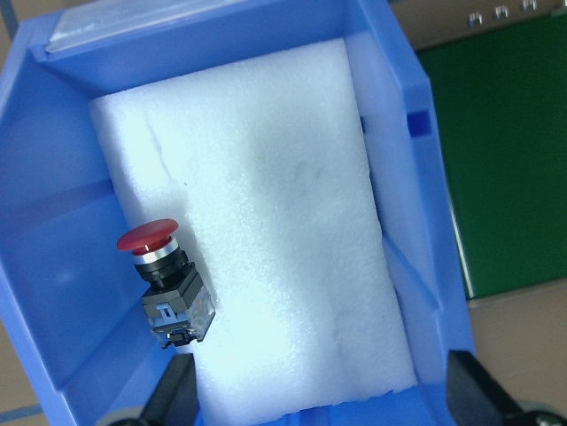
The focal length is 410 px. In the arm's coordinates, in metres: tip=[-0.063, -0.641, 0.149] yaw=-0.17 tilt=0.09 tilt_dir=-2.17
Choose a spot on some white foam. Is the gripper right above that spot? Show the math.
White foam: pixel (244, 151)
Spot straight below the gripper: (312, 268)
Offset right in the image ≈ -0.041 m
Offset up in the image ≈ 0.076 m
Image right, in the arm's axes = (cos(yaw), sin(yaw)) = (cos(-0.17), sin(-0.17)) = (0.986, -0.169)
Image up, in the arm's axes = (-sin(yaw), cos(yaw)) = (0.169, 0.986)
Move = offset right · image right + offset up · image up = -0.041 · (0.986, -0.169) + 0.076 · (0.169, 0.986) = (-0.028, 0.082) m
Target = tip + move = (-0.063, -0.641) + (-0.028, 0.082) = (-0.091, -0.559) m
Distance to move = √((-0.028)² + 0.082²) = 0.087 m
Lined up (within 0.02 m)? 0.087 ≥ 0.02, so no
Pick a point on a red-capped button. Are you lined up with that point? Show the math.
Red-capped button: pixel (146, 239)
Spot straight below the gripper: (312, 268)
Offset right in the image ≈ -0.097 m
Offset up in the image ≈ 0.028 m
Image right, in the arm's axes = (cos(yaw), sin(yaw)) = (cos(-0.17), sin(-0.17)) = (0.986, -0.169)
Image up, in the arm's axes = (-sin(yaw), cos(yaw)) = (0.169, 0.986)
Move = offset right · image right + offset up · image up = -0.097 · (0.986, -0.169) + 0.028 · (0.169, 0.986) = (-0.091, 0.044) m
Target = tip + move = (-0.063, -0.641) + (-0.091, 0.044) = (-0.154, -0.597) m
Distance to move = √((-0.091)² + 0.044²) = 0.101 m
Lined up (within 0.02 m)? 0.101 ≥ 0.02, so no
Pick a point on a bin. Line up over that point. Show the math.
Bin: pixel (93, 359)
Spot straight below the gripper: (312, 268)
Offset right in the image ≈ -0.120 m
Offset up in the image ≈ -0.032 m
Image right, in the arm's axes = (cos(yaw), sin(yaw)) = (cos(-0.17), sin(-0.17)) = (0.986, -0.169)
Image up, in the arm's axes = (-sin(yaw), cos(yaw)) = (0.169, 0.986)
Move = offset right · image right + offset up · image up = -0.120 · (0.986, -0.169) + (-0.032) · (0.169, 0.986) = (-0.124, -0.011) m
Target = tip + move = (-0.063, -0.641) + (-0.124, -0.011) = (-0.187, -0.652) m
Distance to move = √((-0.124)² + (-0.011)²) = 0.124 m
Lined up before moving (within 0.02 m)? 0.124 ≥ 0.02, so no
